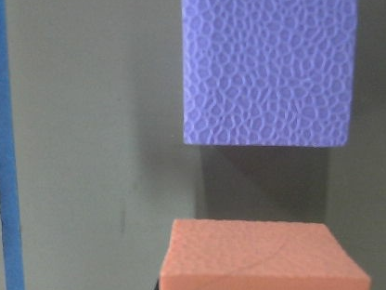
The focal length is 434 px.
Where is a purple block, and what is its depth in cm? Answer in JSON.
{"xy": [269, 57], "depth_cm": 14.5}
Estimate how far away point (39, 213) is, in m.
0.224
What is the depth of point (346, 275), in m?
0.122
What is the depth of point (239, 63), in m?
0.145
